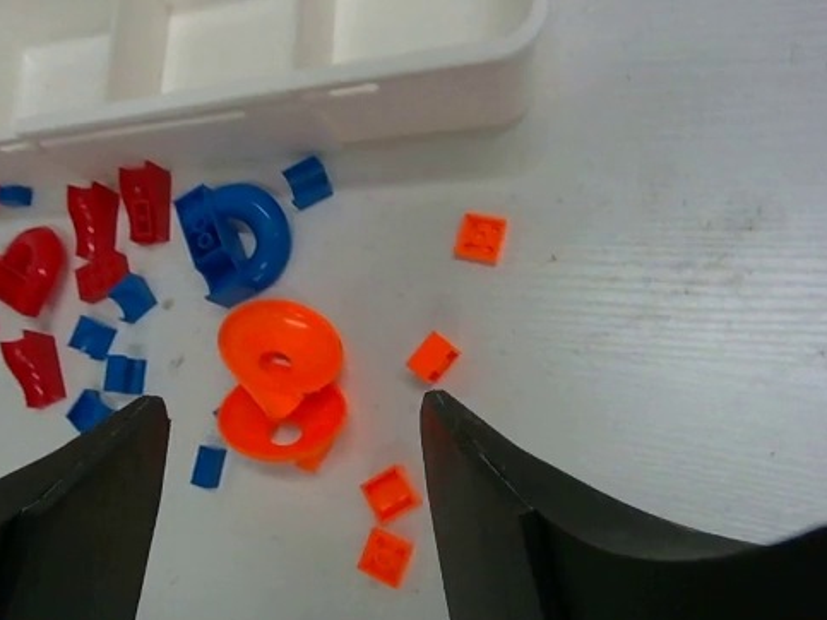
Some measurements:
- remaining stroke from fingertips to the blue brick: 5.6 in
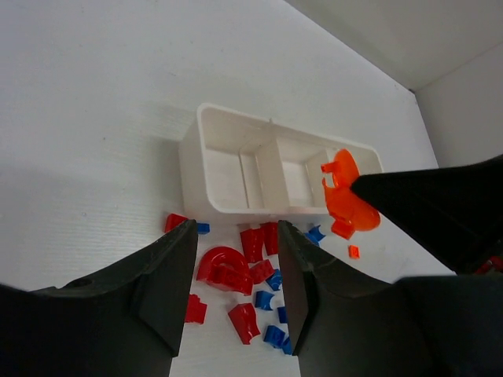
- remaining stroke from fingertips to the scattered legos at column 236, row 275: 1.3 in
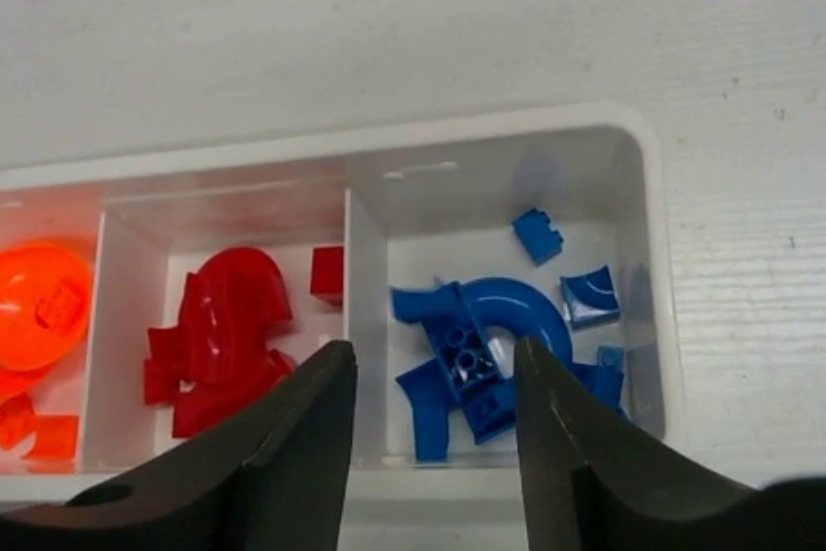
- remaining stroke from fingertips to the tray at column 494, row 144: 2.7 in
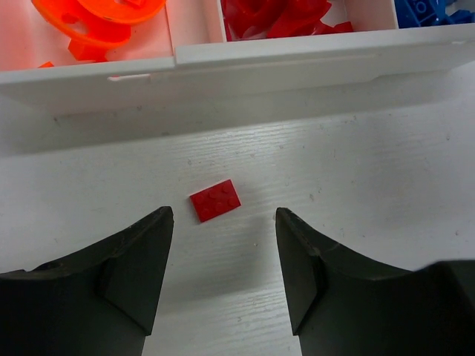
- remaining stroke from fingertips to the flat red brick: 0.4 in
